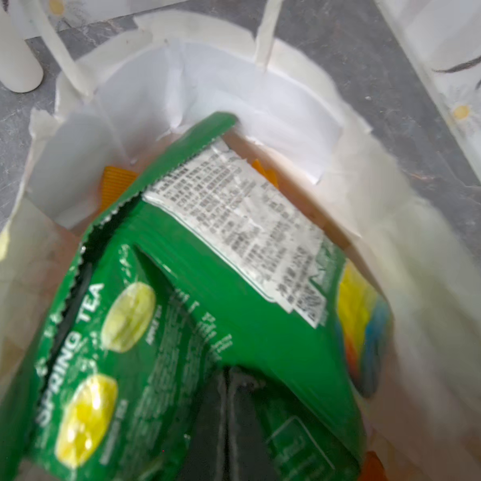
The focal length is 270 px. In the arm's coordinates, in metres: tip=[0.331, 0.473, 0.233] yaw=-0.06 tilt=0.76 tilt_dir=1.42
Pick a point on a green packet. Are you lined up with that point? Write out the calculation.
Green packet: pixel (206, 279)
Where the gripper would land if lowered straight down: (223, 386)
Gap right in the image ~ -0.006 m
Gap up in the image ~ 0.034 m
Image right, in the arm's axes = (cos(yaw), sin(yaw)) = (cos(-0.06), sin(-0.06)) = (0.998, -0.060)
Image up, in the arm's axes = (-sin(yaw), cos(yaw)) = (0.060, 0.998)
Move = gap right * image right + gap up * image up = -0.006 * (0.998, -0.060) + 0.034 * (0.060, 0.998) = (-0.004, 0.034) m
Target = tip + move = (0.331, 0.473) + (-0.004, 0.034) = (0.327, 0.507) m
Length of the move = sqrt((-0.004)**2 + 0.034**2) = 0.034 m
Lined up (within 0.02 m)? 0.034 >= 0.02, so no
